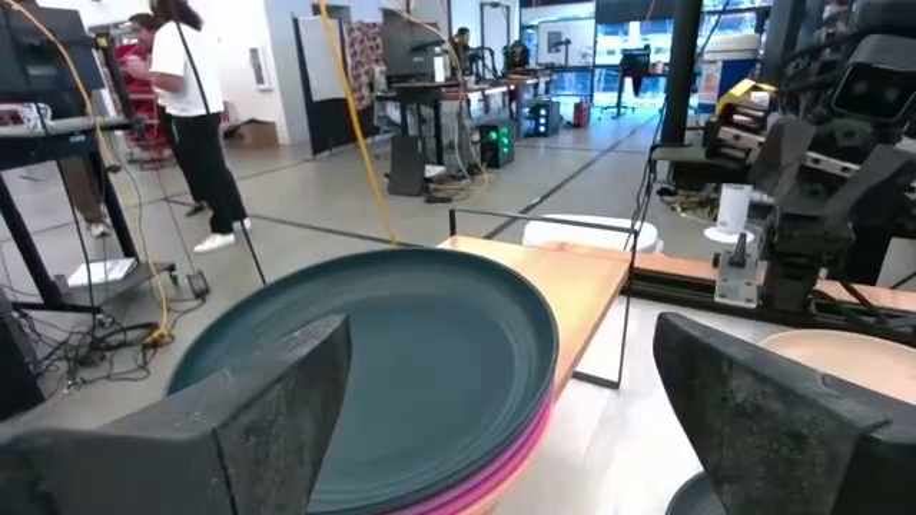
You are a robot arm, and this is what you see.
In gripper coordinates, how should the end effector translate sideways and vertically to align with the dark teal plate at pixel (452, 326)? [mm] Move 16 mm left and 73 mm down.
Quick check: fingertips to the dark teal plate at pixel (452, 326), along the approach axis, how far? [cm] Approx. 14.5 cm.
